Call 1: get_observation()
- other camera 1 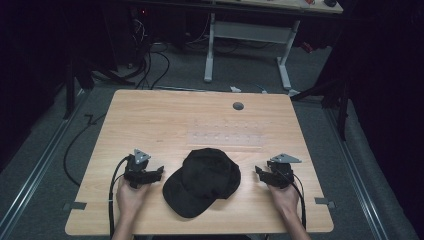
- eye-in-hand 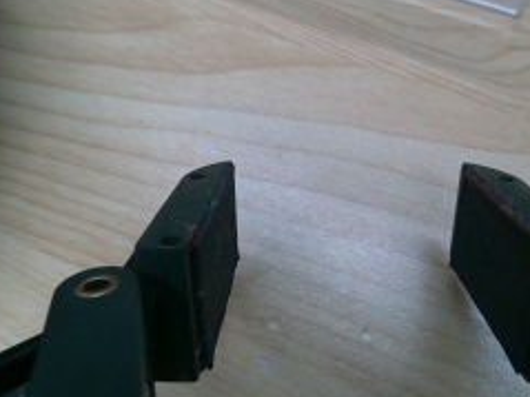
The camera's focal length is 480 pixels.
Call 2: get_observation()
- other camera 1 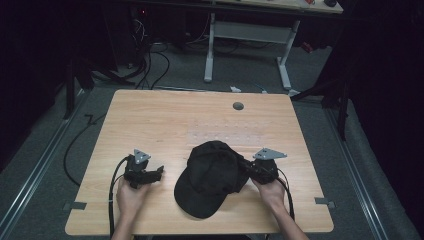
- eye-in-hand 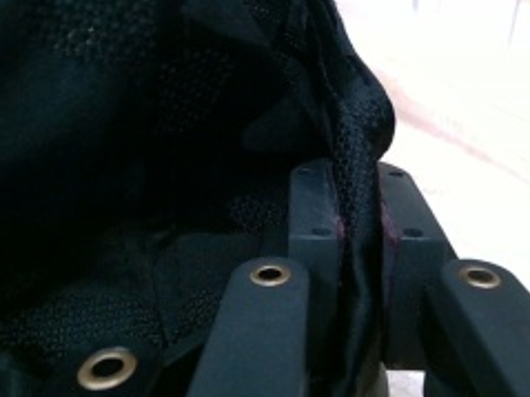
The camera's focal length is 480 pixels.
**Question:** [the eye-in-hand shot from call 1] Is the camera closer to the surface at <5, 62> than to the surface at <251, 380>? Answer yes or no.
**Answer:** no

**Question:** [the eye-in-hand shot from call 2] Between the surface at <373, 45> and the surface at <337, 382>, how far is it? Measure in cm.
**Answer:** 17.6 centimeters

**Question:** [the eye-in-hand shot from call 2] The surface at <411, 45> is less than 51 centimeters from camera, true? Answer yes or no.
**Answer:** yes

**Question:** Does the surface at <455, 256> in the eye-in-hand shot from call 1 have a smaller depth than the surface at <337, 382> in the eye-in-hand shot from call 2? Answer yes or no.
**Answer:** no

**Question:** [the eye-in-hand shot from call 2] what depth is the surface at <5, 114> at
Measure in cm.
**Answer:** 7.4 centimeters

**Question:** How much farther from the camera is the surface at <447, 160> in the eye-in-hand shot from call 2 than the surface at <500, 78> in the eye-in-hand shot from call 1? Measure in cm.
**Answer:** 4.1 centimeters

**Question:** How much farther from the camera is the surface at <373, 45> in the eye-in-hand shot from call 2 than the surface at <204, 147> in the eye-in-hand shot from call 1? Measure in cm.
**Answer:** 8.0 centimeters

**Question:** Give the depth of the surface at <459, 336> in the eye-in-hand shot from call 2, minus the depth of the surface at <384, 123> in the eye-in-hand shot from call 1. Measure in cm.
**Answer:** -7.3 centimeters

